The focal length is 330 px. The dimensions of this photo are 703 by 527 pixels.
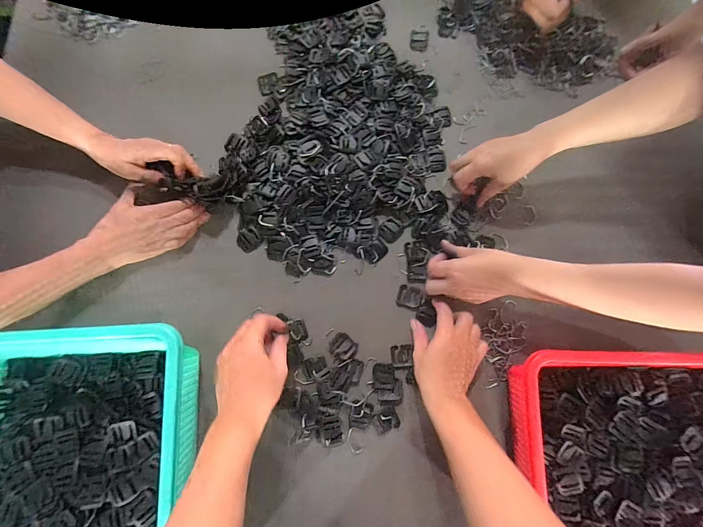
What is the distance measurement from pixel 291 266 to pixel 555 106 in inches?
20.10

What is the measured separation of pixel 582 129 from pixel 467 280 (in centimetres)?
23.4

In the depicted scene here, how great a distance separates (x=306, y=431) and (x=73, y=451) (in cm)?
28.8

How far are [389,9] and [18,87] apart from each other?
0.584 metres

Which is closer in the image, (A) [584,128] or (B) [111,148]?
(A) [584,128]

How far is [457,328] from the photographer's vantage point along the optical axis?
0.431m

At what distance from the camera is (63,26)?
58.1 cm

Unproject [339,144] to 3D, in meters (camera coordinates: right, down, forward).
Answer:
(-0.018, -0.183, 0.510)

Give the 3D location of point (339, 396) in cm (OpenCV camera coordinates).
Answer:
(-1.7, 18.2, 45.3)

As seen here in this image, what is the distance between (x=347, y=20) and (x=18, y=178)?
591 mm

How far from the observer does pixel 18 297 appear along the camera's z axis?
425mm

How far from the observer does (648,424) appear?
16.86 inches

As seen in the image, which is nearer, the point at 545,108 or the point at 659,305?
the point at 659,305

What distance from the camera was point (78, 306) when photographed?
47.7 cm

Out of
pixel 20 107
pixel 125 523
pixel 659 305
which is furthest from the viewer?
pixel 20 107

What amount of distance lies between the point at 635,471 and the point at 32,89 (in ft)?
3.199

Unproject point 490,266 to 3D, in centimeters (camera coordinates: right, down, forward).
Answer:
(17.4, 0.4, 41.4)

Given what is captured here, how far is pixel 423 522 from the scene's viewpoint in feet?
1.412

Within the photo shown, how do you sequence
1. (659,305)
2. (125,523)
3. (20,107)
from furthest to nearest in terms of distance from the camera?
(20,107) → (125,523) → (659,305)

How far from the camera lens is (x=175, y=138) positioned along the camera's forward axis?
635 mm

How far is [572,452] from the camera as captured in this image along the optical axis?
0.424m

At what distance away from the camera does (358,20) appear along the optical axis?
577 mm

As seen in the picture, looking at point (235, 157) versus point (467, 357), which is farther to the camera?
point (235, 157)
